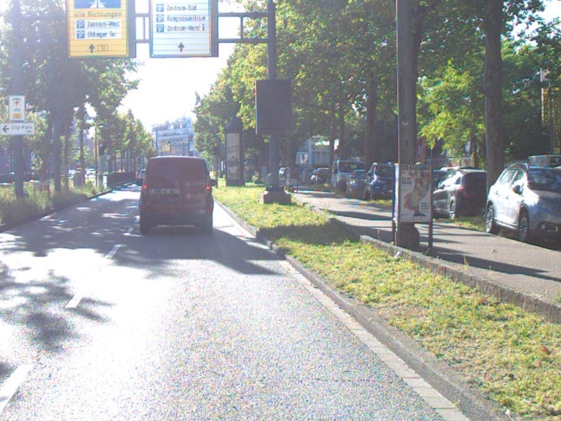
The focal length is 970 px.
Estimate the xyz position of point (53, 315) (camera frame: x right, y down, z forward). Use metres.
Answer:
(-2.37, 1.05, 10.03)

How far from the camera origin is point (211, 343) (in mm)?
8592

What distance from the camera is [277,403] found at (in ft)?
21.2

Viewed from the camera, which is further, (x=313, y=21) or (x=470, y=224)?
(x=313, y=21)

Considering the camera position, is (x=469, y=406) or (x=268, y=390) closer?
(x=469, y=406)

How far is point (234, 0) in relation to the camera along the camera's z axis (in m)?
45.8

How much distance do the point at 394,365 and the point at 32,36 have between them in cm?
3204

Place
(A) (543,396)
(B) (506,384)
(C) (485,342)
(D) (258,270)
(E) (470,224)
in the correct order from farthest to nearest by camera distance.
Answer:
(E) (470,224) > (D) (258,270) > (C) (485,342) > (B) (506,384) > (A) (543,396)

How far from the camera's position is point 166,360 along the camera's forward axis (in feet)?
25.7

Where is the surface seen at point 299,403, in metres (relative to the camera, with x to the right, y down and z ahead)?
(0.12, 1.22, 6.50)

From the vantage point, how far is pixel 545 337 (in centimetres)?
820

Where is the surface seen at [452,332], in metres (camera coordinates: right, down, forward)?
(1.48, 1.00, 8.56)

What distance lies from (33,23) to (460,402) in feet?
101

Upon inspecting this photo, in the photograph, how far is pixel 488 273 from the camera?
12200 millimetres

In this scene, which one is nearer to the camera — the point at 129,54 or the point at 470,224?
the point at 470,224

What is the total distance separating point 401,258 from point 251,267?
2.51 m

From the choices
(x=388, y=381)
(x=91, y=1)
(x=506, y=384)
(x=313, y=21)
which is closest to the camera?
(x=506, y=384)

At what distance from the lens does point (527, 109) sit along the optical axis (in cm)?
6803

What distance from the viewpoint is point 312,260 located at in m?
15.0

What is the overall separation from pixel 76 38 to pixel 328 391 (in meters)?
29.6

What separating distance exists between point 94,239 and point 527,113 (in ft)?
166

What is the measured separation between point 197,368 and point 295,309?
3.41 meters

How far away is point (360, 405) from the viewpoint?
6.56 m
